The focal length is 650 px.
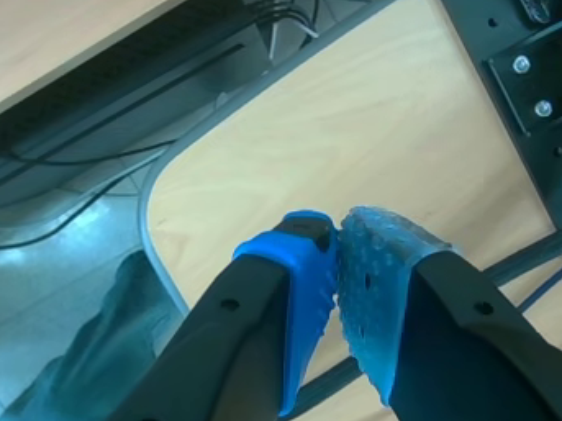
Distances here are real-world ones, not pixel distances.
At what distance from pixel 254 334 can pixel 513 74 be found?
1.141ft

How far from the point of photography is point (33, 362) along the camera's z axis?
3.972 ft

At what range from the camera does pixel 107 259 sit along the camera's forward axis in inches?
46.35

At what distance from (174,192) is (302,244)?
31.5 cm

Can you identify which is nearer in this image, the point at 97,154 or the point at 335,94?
the point at 335,94

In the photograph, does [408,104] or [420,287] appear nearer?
[420,287]

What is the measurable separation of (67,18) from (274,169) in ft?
0.55

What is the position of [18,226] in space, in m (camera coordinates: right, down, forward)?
(-0.477, 0.030, 1.168)

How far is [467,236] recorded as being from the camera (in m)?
0.42

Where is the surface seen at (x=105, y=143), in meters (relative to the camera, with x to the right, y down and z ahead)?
(-0.198, -0.076, 0.729)

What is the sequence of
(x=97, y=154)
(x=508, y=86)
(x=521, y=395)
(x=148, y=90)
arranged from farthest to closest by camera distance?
(x=97, y=154) → (x=148, y=90) → (x=508, y=86) → (x=521, y=395)

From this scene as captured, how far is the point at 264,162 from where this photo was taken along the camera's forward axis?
414mm

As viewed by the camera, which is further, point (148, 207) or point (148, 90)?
point (148, 90)

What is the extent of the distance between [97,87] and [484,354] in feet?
1.80

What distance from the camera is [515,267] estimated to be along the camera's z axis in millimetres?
387

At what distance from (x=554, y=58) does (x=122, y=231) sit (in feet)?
3.00

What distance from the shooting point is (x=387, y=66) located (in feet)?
1.33

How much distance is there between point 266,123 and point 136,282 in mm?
700

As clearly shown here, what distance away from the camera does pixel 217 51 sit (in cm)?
62.3

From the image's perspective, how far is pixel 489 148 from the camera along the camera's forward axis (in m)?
0.41

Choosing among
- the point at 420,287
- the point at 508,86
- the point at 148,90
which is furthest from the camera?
the point at 148,90

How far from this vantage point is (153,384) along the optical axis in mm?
75

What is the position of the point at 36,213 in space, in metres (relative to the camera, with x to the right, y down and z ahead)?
(-0.442, 0.006, 1.164)
